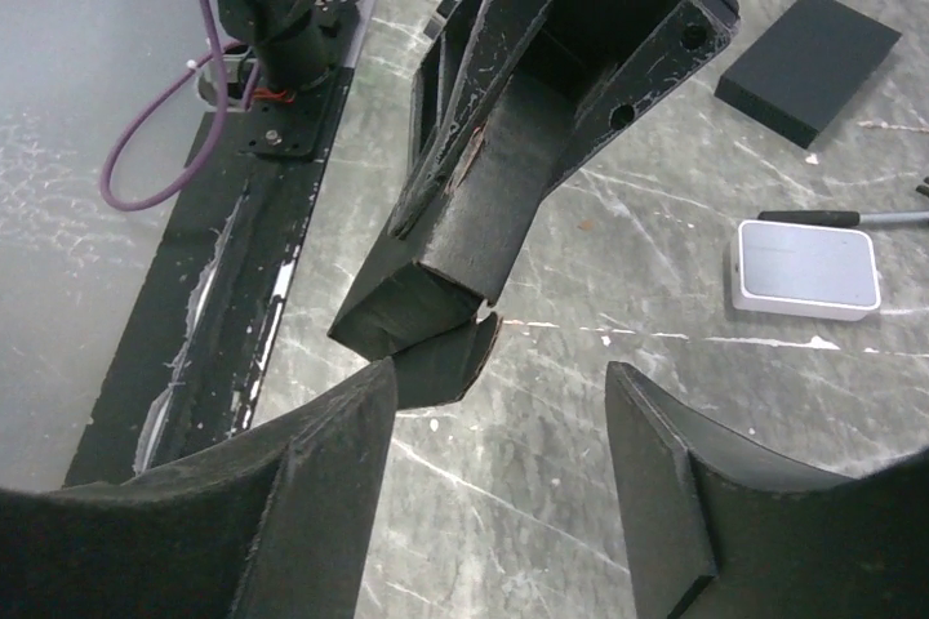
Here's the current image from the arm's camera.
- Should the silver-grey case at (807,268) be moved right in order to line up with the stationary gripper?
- no
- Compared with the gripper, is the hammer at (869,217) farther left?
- no
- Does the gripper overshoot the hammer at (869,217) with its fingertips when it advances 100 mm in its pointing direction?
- no
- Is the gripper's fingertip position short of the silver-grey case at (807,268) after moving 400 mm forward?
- no
